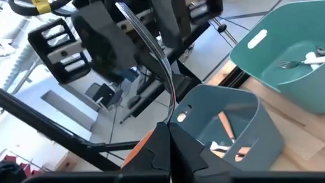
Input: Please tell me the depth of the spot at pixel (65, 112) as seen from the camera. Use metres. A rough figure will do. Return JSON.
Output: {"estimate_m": 4.98}
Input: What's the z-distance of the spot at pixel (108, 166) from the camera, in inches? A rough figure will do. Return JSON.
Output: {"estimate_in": 25}
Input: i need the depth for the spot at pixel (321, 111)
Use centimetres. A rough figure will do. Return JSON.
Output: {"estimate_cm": 37}
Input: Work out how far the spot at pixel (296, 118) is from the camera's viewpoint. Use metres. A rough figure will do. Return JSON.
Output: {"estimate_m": 0.41}
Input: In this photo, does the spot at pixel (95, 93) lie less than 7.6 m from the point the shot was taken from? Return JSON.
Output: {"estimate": true}
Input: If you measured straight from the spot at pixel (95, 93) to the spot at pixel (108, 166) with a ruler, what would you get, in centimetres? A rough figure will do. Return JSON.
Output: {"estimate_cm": 364}
